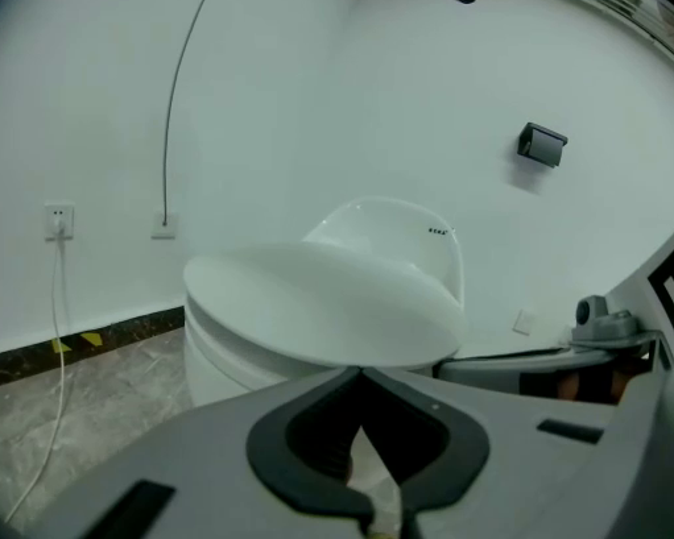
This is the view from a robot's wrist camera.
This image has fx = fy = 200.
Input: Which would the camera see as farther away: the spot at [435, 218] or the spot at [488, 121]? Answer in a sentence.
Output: It's the spot at [488, 121].
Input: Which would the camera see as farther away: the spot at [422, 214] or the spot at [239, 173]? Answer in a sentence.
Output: It's the spot at [239, 173].
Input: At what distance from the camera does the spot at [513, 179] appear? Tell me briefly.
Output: 568 millimeters or so.
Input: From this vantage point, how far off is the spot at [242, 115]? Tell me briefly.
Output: Looks like 652 millimeters.
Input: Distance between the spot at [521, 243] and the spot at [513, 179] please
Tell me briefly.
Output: About 259 millimeters apart.
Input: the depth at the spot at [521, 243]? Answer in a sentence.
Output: That's 580 millimeters.
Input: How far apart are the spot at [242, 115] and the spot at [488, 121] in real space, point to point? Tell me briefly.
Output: approx 1014 millimeters
